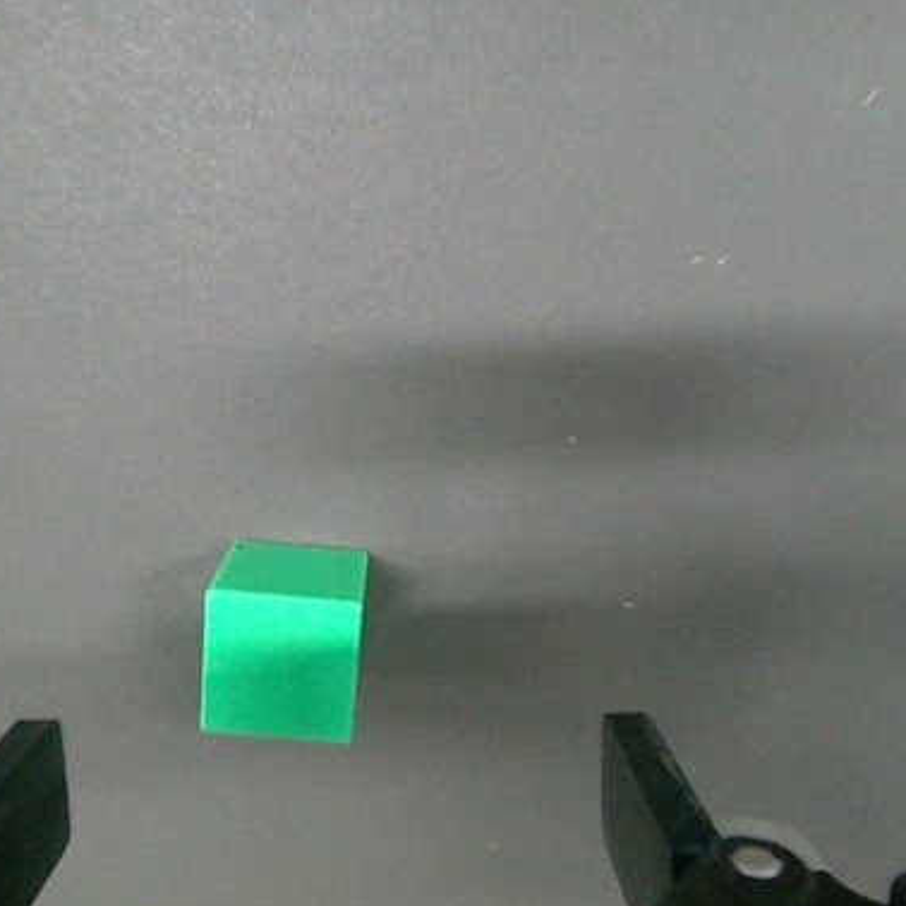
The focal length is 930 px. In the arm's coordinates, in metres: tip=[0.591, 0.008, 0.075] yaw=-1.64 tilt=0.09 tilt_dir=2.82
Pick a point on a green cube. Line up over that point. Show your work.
Green cube: pixel (284, 602)
Where the gripper would land: (353, 671)
Gap right in the picture ≈ -0.014 m
Gap up in the picture ≈ 0.016 m
Picture right, in the arm's axes = (cos(yaw), sin(yaw)) = (cos(-1.64), sin(-1.64)) = (-0.069, -0.998)
Picture up, in the arm's axes = (-sin(yaw), cos(yaw)) = (0.998, -0.069)
Move = gap right · picture right + gap up · picture up = -0.014 · (-0.069, -0.998) + 0.016 · (0.998, -0.069) = (0.017, 0.013) m
Goal = tip + move = (0.591, 0.008) + (0.017, 0.013) = (0.608, 0.021) m
Length of the move = √(0.017² + 0.013²) = 0.021 m
Lined up before moving (within 0.02 m)? 0.021 ≥ 0.02, so no
